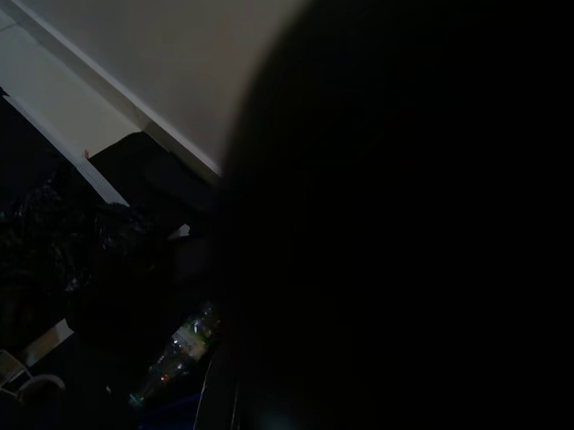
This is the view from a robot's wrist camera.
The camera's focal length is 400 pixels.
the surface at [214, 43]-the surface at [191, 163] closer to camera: The surface at [214, 43]
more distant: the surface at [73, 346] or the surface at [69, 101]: The surface at [69, 101]
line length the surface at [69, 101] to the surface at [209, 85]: 54.6 cm
